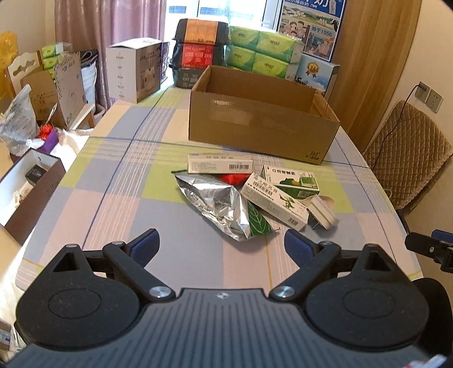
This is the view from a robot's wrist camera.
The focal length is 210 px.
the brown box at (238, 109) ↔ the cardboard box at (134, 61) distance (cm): 34.8
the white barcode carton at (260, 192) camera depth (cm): 34.4
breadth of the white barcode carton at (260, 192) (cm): 4.6
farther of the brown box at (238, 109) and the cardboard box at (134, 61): cardboard box
